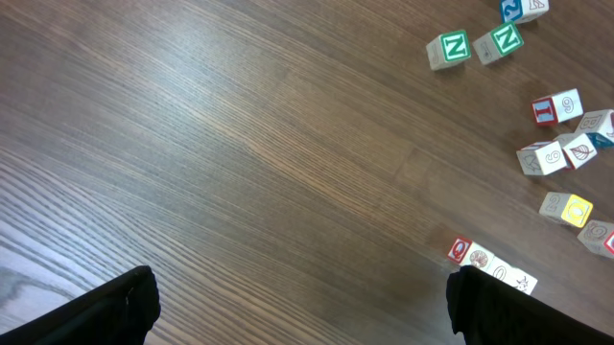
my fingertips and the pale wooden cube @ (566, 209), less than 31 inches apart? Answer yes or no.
yes
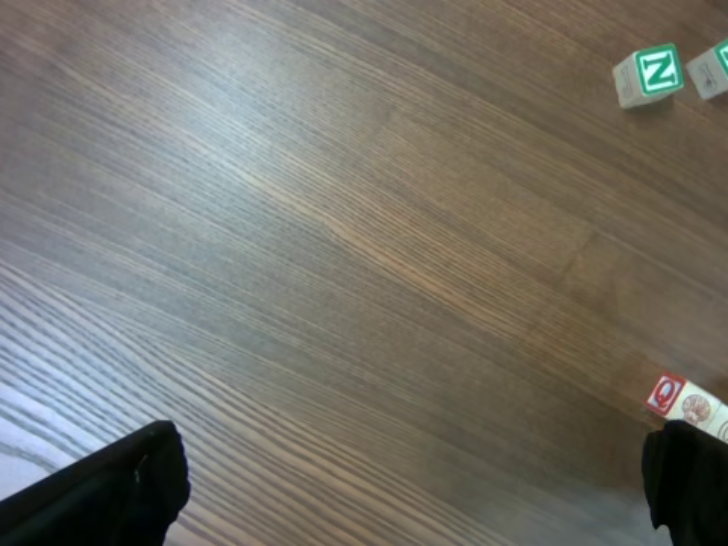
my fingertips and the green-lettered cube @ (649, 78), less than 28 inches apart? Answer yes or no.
yes
